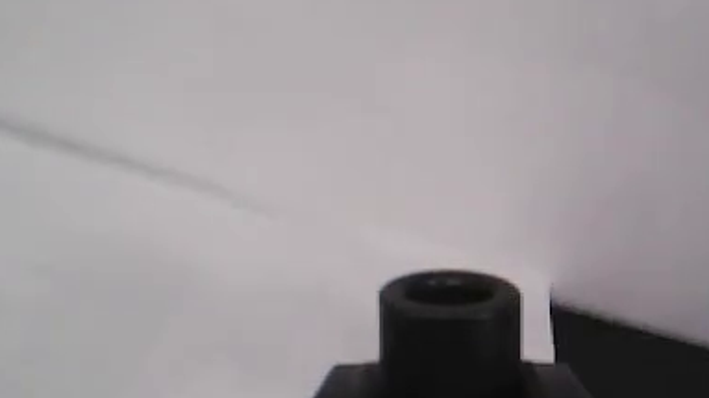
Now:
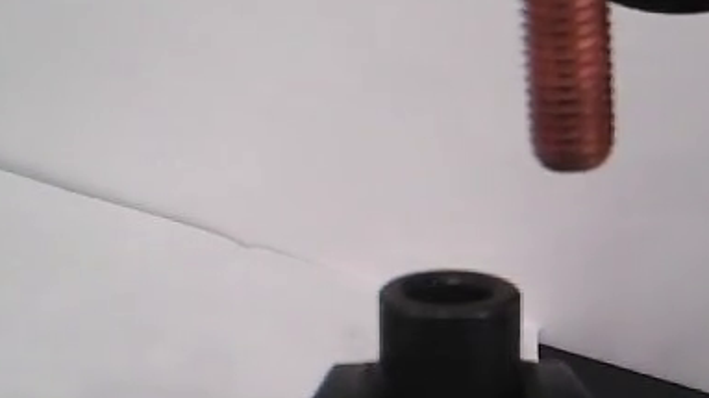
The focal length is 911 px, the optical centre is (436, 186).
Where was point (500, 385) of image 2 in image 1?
on the gripper
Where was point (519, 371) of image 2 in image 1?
on the gripper
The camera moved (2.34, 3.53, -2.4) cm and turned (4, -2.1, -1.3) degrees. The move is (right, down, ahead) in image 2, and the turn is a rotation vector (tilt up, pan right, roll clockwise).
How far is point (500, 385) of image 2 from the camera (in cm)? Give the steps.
Match in image 1: it moves with the camera, so can't triangulate
Estimated depth ≈ 10.6 cm
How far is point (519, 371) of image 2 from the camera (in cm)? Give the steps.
Match in image 1: it moves with the camera, so can't triangulate
Estimated depth ≈ 11.0 cm
